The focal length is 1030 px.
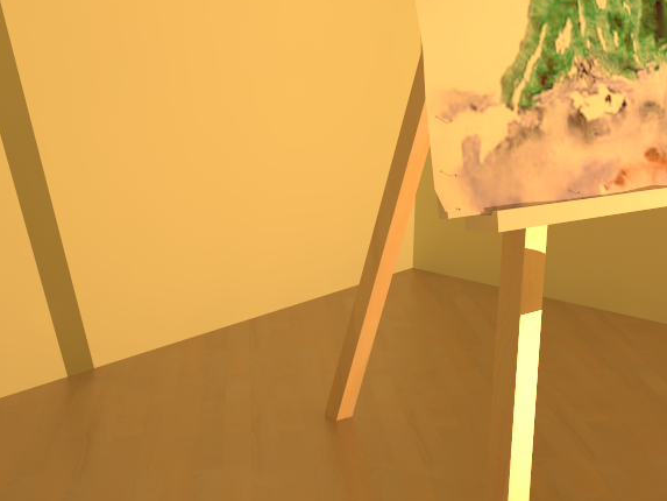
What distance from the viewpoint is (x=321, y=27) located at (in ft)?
11.2

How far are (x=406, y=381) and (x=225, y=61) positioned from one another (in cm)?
109

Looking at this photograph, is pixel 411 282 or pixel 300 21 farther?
pixel 411 282

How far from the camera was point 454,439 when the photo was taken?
8.08 ft

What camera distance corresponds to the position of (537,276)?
5.27 ft

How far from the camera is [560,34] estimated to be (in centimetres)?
155

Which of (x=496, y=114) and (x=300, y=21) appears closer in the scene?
(x=496, y=114)

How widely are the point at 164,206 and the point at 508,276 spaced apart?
5.28 ft

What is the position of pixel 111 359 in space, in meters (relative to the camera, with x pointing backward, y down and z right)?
(-2.96, 0.31, -0.63)

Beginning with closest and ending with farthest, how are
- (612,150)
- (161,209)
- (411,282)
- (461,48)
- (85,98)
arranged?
(461,48), (612,150), (85,98), (161,209), (411,282)

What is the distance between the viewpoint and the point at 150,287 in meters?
3.03

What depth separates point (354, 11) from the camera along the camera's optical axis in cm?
352

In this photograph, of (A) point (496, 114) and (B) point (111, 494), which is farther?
(B) point (111, 494)

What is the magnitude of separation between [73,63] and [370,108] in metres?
1.24

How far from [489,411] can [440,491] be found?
1.56ft

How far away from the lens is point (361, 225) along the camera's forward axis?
12.3 feet

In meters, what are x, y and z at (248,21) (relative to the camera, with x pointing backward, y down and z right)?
(-3.16, -0.68, -0.25)

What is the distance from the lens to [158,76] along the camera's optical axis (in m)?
2.93

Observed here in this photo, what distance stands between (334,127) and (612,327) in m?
1.15

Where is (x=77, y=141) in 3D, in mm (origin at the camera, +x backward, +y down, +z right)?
(-2762, -280, -662)

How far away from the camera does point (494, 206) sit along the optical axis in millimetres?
1468

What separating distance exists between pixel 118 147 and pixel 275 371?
2.44ft

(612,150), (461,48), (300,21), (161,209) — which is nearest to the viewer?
(461,48)
